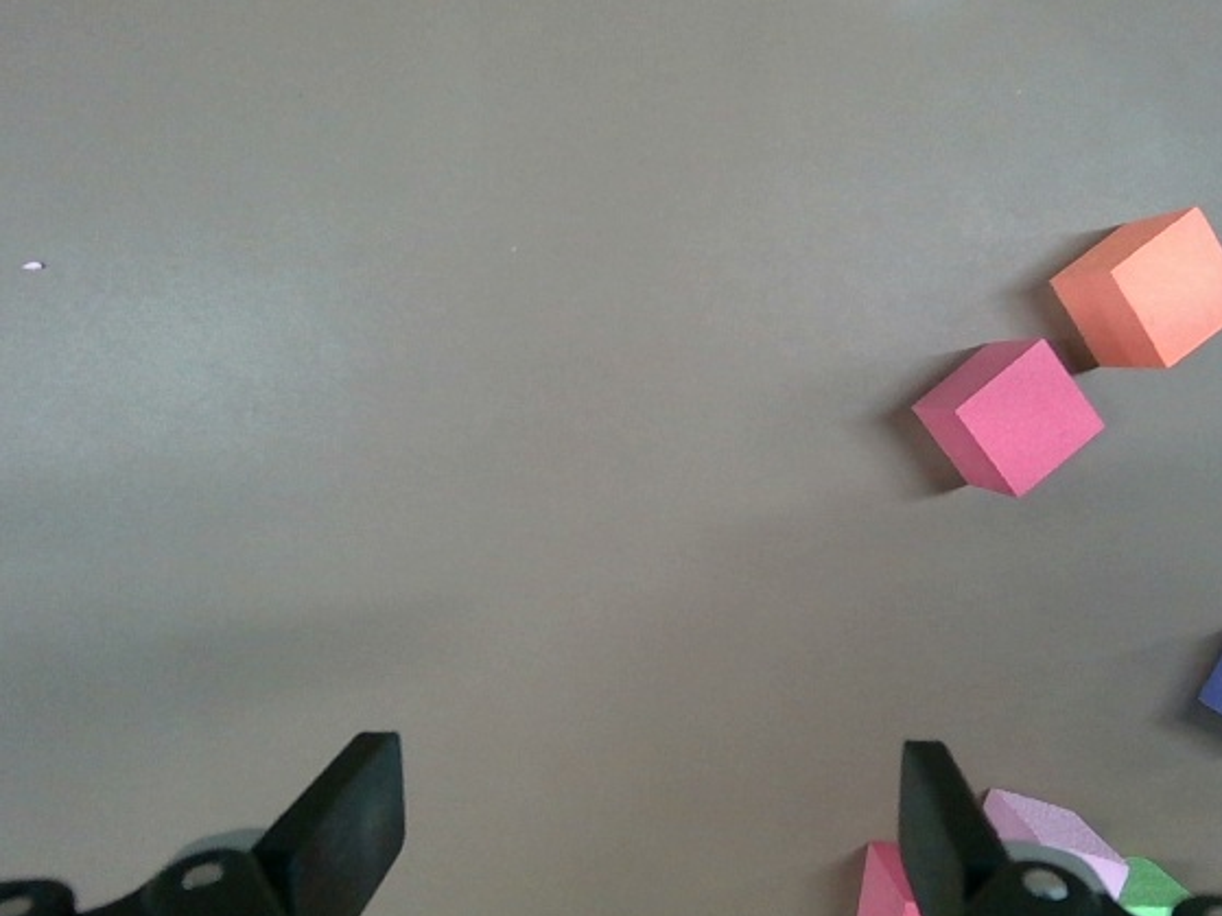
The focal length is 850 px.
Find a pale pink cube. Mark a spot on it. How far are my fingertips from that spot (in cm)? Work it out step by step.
Where the fingertips would meet: at (653, 782), depth ≈ 16.4 cm
Pale pink cube: at (1008, 418), depth ≈ 43.4 cm
Forward = object depth − fingertip depth = 43.4 − 16.4 = 27.0 cm
Right of the fingertips ≈ 16.6 cm
Down from the fingertips ≈ -8.4 cm
Distance = √(forward² + right² + down²) = √(27.0² + 16.6² + (-8.4)²) = 32.8 cm
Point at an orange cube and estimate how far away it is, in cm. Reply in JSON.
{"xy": [1153, 289], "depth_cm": 43.7}
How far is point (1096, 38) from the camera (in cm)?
47.9
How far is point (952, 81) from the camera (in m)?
0.470
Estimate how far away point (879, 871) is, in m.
0.496
